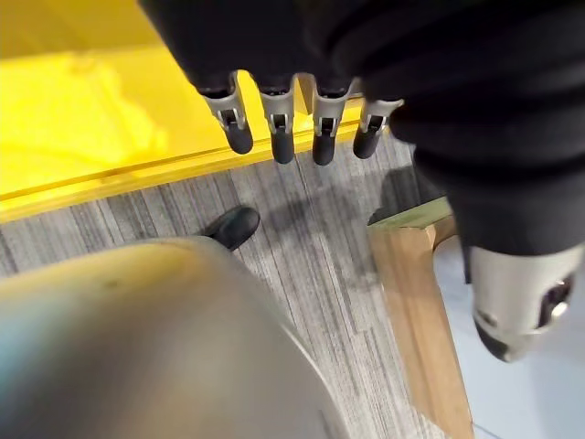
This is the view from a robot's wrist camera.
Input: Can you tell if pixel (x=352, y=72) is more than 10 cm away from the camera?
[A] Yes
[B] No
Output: B
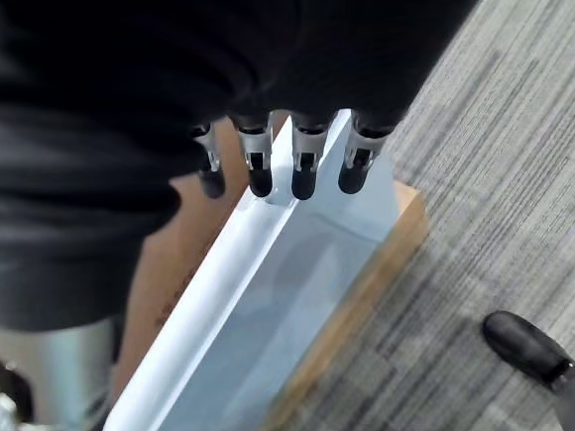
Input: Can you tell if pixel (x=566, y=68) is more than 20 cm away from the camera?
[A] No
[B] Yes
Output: B
